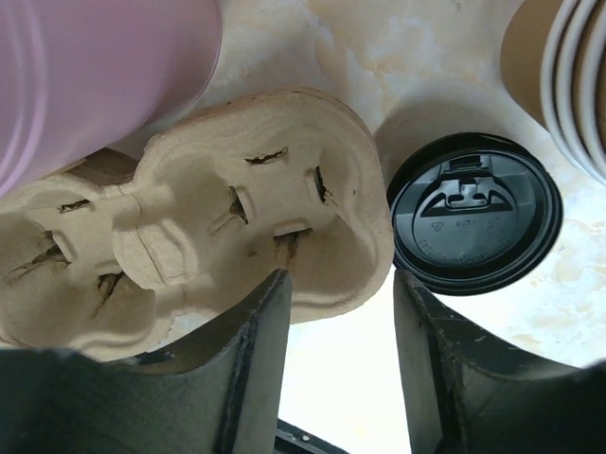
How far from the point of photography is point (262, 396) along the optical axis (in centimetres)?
9.3

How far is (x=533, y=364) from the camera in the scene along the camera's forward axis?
0.070 metres

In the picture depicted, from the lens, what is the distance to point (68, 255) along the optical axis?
0.201 m

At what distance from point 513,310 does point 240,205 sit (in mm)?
203

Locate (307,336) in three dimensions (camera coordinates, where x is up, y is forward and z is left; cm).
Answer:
(-8.0, 30.0, -0.4)

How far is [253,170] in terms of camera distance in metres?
0.178

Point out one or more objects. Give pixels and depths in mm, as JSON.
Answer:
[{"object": "loose black lid", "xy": [474, 213], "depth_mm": 218}]

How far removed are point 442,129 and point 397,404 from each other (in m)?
0.218

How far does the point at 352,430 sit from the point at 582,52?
321mm

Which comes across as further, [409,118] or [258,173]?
[409,118]

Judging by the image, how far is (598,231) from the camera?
238 mm

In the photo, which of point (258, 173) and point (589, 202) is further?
point (589, 202)

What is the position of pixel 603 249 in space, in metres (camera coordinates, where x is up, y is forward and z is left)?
(-0.014, 0.243, -0.192)

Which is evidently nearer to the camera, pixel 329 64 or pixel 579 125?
pixel 579 125

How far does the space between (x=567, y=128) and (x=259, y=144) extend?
109 millimetres

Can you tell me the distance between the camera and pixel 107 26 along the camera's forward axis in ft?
0.407

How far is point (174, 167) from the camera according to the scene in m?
0.167

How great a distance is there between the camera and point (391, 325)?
0.287 m
